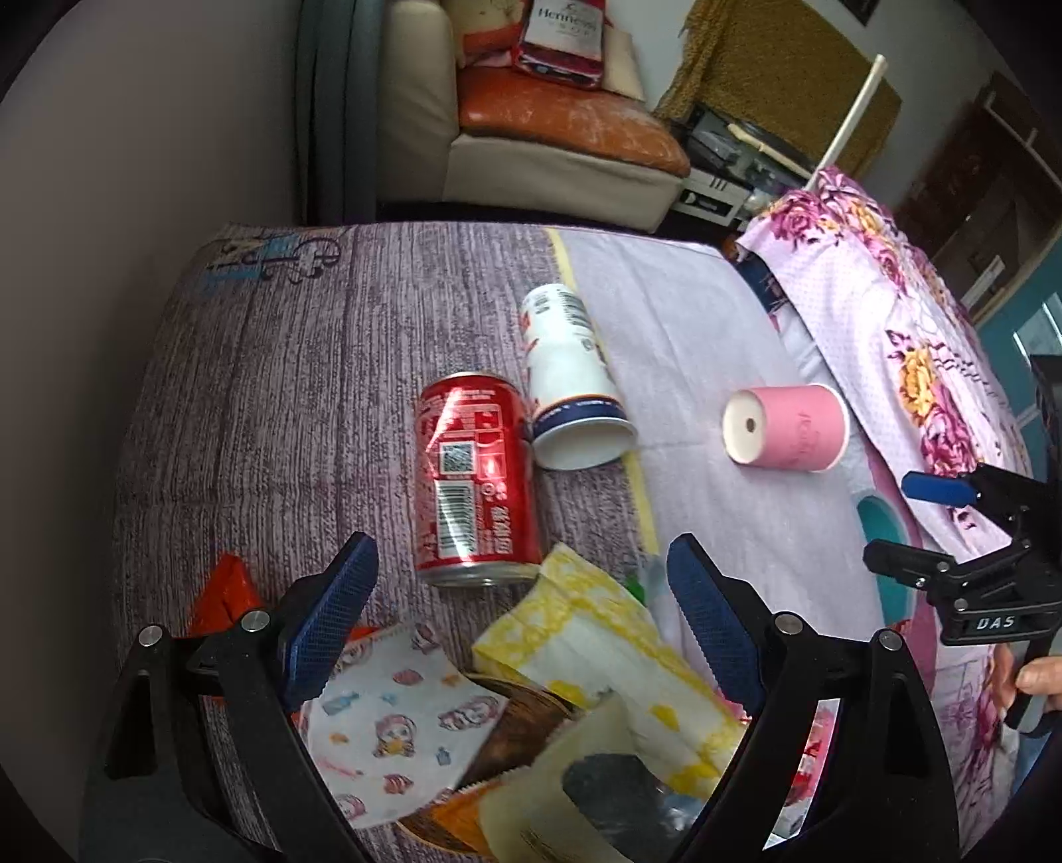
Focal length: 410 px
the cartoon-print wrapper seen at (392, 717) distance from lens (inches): 5.0
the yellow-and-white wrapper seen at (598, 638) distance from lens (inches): 6.0
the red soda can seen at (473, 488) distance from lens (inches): 6.7
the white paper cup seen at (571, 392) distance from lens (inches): 8.0
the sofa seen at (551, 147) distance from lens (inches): 31.3
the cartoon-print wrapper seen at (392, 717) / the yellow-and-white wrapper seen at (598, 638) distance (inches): 3.6
